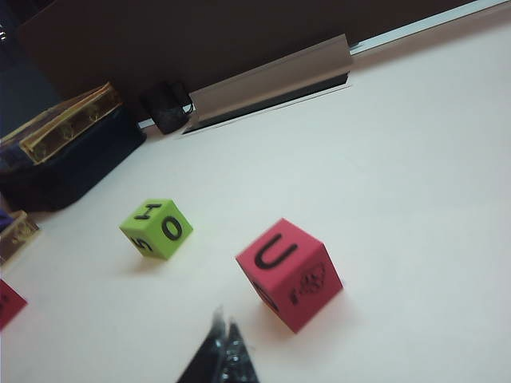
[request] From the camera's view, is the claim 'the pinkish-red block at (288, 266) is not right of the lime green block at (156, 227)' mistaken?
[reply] yes
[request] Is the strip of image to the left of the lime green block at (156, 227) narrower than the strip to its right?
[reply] yes
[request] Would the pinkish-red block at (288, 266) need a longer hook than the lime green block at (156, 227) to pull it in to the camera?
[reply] no
